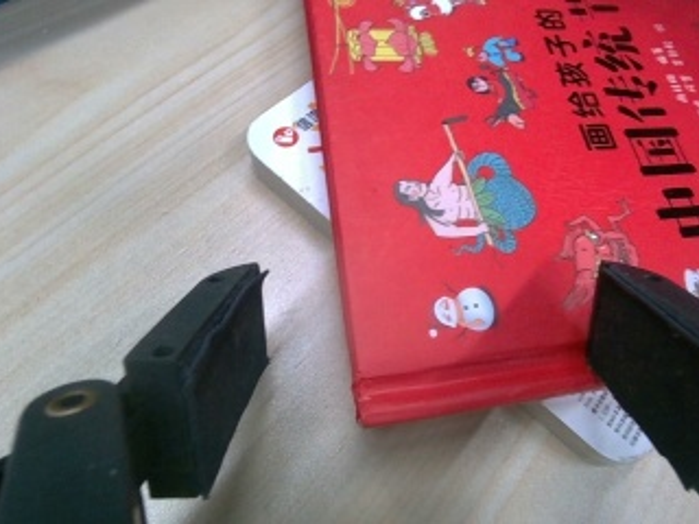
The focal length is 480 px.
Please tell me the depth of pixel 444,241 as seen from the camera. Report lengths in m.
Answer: 0.098 m.
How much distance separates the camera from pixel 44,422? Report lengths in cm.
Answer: 5.8 cm.
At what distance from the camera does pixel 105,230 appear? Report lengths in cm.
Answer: 12.6 cm.
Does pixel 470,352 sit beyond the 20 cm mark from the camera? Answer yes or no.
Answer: No.
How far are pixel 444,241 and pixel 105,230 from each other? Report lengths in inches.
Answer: 3.4 in.
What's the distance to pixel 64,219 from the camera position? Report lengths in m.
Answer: 0.127 m.
